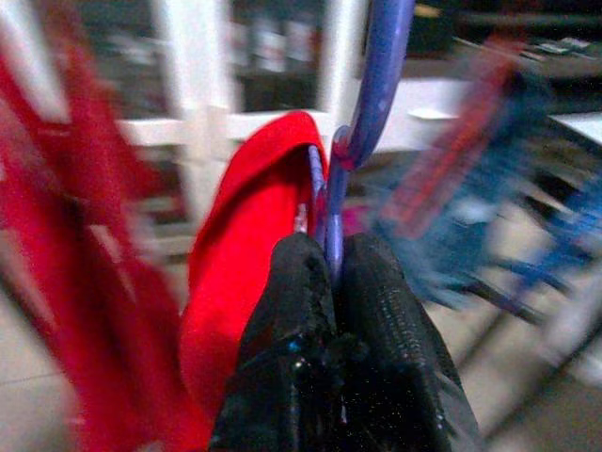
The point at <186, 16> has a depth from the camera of 755 millimetres.
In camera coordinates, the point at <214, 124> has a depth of 901 millimetres.
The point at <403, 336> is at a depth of 61 millimetres.
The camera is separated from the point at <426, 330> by 64 millimetres.
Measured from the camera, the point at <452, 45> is 928 millimetres away.
